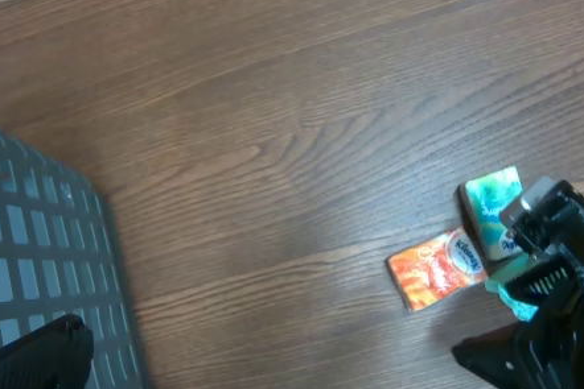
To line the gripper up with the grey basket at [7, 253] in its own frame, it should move 18.6 centimetres left and 7.5 centimetres down.
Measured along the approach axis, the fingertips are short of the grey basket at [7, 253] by 14.0 centimetres.
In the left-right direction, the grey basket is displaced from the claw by 18.6 centimetres left.
